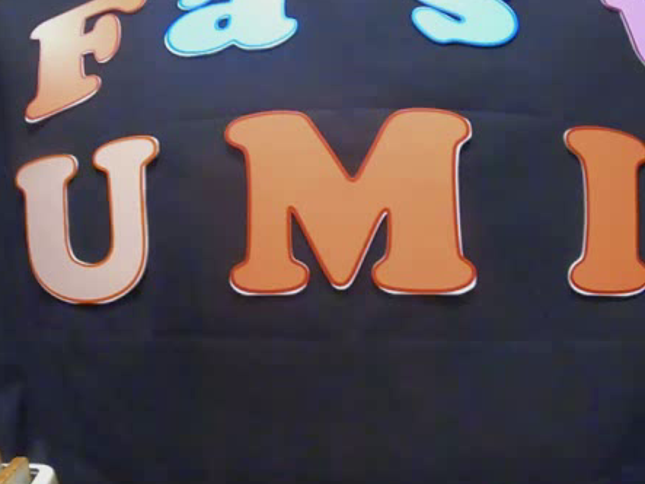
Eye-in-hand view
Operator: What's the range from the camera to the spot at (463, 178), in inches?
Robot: 26.2 inches
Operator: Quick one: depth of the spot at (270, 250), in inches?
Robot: 27.2 inches
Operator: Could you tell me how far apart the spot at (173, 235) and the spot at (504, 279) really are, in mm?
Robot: 496 millimetres
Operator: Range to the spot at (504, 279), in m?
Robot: 0.653 metres
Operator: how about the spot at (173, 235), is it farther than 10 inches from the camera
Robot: yes
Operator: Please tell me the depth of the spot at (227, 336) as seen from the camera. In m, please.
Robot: 0.695 metres
